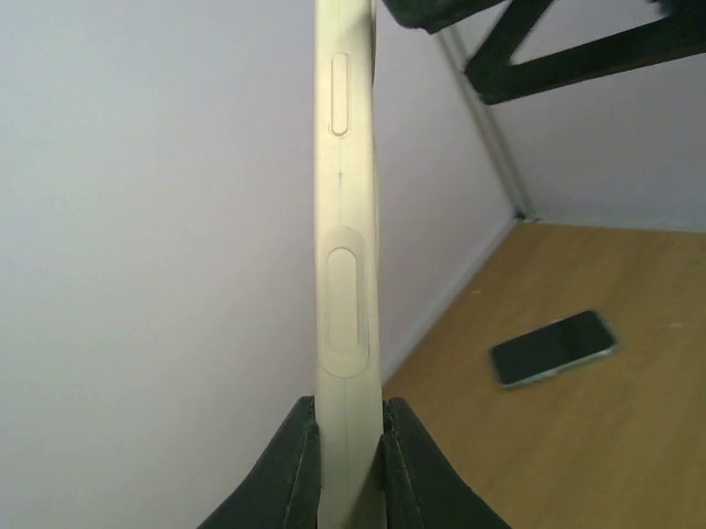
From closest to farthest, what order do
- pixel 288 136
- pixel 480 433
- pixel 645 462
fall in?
1. pixel 645 462
2. pixel 480 433
3. pixel 288 136

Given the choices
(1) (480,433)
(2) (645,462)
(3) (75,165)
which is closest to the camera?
(2) (645,462)

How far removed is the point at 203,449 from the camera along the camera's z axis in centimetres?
55.3

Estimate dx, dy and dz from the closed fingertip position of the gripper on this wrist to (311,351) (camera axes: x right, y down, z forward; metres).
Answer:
(-0.058, 0.084, 0.528)

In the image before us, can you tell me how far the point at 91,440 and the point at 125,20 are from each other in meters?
0.46

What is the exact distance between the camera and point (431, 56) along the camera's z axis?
2.223 ft

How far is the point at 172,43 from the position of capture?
47.4 centimetres

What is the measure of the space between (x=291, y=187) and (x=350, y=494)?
21.02 inches

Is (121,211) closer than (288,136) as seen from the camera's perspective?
Yes

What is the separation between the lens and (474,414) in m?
0.55

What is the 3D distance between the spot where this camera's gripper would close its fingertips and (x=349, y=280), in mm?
35

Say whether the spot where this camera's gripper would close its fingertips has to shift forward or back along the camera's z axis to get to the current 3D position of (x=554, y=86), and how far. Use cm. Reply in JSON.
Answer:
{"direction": "forward", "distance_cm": 4.6}

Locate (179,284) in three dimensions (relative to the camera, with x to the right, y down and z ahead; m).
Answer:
(-0.203, 0.019, 0.510)

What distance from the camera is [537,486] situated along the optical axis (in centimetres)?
44.3

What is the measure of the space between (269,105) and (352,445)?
537mm

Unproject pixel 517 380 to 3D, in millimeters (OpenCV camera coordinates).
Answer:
(207, 139, 536)

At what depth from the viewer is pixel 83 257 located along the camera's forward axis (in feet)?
1.48

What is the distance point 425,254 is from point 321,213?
650 mm

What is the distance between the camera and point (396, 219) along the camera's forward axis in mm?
680

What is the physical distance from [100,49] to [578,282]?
2.146ft

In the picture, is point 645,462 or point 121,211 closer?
point 645,462

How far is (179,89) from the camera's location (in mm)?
483

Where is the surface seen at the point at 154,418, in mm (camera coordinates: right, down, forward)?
(-235, 179, 514)

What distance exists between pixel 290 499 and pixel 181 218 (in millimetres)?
492

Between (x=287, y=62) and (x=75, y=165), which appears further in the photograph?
(x=287, y=62)

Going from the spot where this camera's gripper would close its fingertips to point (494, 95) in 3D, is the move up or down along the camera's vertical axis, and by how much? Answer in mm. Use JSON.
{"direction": "up", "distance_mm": 94}

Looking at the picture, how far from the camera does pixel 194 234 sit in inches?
20.18
